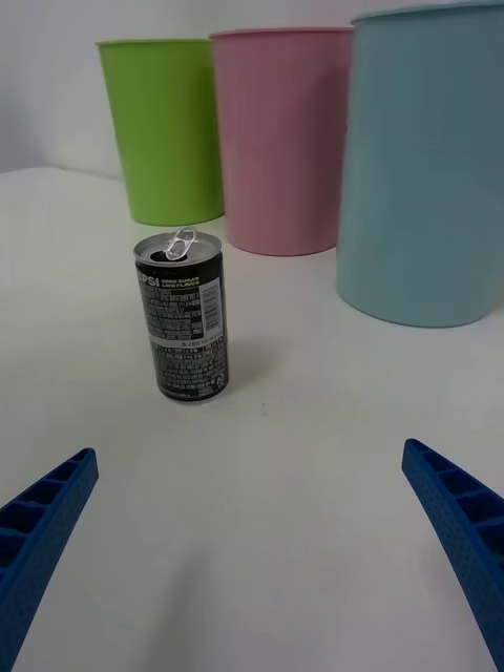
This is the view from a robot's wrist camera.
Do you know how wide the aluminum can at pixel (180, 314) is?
4.9 cm

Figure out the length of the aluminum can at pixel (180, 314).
11.2 cm

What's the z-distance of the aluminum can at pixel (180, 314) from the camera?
24.2 cm

